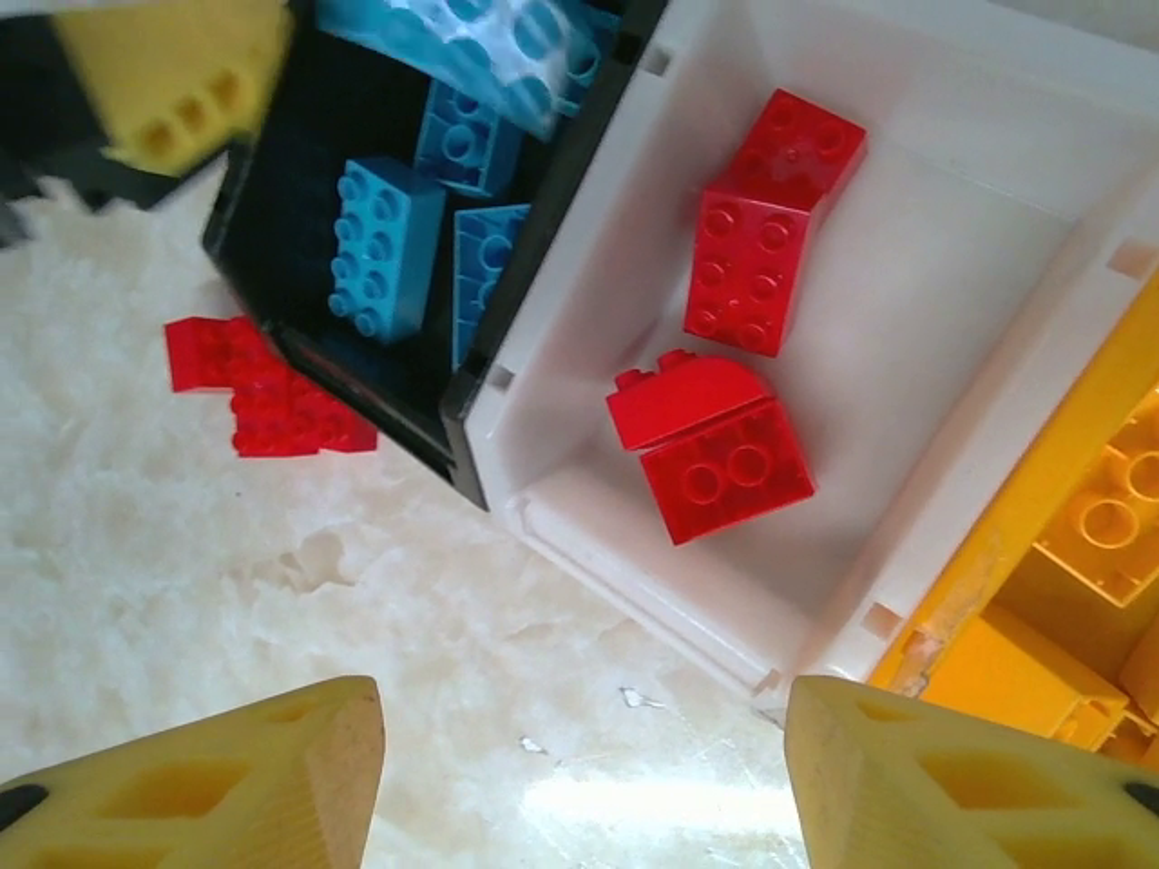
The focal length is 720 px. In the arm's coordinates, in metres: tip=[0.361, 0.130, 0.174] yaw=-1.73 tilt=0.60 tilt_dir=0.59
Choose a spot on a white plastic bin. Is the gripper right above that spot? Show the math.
White plastic bin: pixel (987, 245)
Spot straight below the gripper: (784, 533)
Offset right in the image ≈ 0.061 m
Offset up in the image ≈ 0.091 m
Image right, in the arm's axes = (cos(yaw), sin(yaw)) = (cos(-1.73), sin(-1.73)) = (-0.159, -0.987)
Image up, in the arm's axes = (-sin(yaw), cos(yaw)) = (0.987, -0.159)
Move = offset right * image right + offset up * image up = 0.061 * (-0.159, -0.987) + 0.091 * (0.987, -0.159) = (0.080, -0.075) m
New position = tip + move = (0.361, 0.130) + (0.080, -0.075) = (0.441, 0.055) m
Distance to move = sqrt(0.080^2 + (-0.075)^2) = 0.110 m
Lined up (within 0.02 m)? 0.110 >= 0.02, so no
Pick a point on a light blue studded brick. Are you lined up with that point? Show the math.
Light blue studded brick: pixel (468, 149)
Spot straight below the gripper: (784, 533)
Offset right in the image ≈ -0.107 m
Offset up in the image ≈ 0.139 m
Image right, in the arm's axes = (cos(yaw), sin(yaw)) = (cos(-1.73), sin(-1.73)) = (-0.159, -0.987)
Image up, in the arm's axes = (-sin(yaw), cos(yaw)) = (0.987, -0.159)
Move = offset right * image right + offset up * image up = -0.107 * (-0.159, -0.987) + 0.139 * (0.987, -0.159) = (0.154, 0.084) m
New position = tip + move = (0.361, 0.130) + (0.154, 0.084) = (0.515, 0.214) m
Distance to move = sqrt(0.154^2 + 0.084^2) = 0.175 m
Lined up (within 0.02 m)? 0.175 >= 0.02, so no
